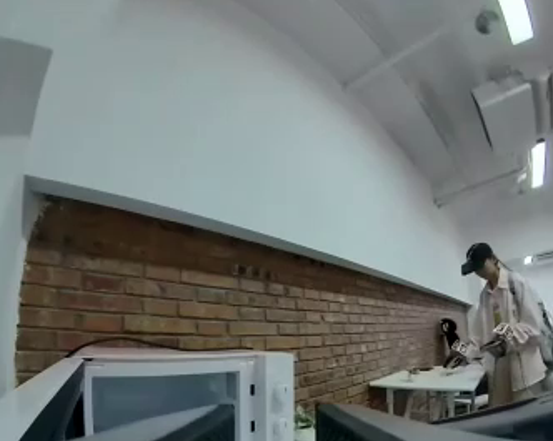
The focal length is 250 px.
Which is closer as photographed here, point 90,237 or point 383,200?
point 90,237

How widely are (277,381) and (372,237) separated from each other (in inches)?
49.47

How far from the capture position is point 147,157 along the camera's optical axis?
0.740 meters

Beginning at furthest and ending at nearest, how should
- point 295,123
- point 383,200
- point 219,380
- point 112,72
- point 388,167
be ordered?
1. point 388,167
2. point 383,200
3. point 295,123
4. point 112,72
5. point 219,380

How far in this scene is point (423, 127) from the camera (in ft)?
8.777

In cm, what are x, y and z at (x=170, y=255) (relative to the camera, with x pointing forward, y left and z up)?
(83.1, 36.8, -11.1)

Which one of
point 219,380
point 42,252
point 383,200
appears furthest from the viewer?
point 383,200

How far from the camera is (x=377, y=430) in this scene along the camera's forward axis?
6.4 cm

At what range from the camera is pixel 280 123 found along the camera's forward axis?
1.276 m

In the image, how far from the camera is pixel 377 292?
165.4 cm

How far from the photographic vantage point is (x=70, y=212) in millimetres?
668

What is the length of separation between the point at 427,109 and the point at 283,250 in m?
2.440

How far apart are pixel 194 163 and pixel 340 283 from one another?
1.019 meters

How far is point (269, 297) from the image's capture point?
3.393 ft

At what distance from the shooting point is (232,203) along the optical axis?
890 mm

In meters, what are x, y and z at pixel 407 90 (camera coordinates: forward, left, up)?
(2.286, -1.248, 1.320)

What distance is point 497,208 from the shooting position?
3.712 metres

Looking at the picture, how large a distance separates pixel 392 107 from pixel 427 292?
1.919m

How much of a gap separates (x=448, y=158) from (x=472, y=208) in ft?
5.499

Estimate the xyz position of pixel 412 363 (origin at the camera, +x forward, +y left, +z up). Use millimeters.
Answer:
(1698, -1150, -1136)

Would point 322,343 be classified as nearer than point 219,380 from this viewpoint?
No

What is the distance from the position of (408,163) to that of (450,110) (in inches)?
30.72
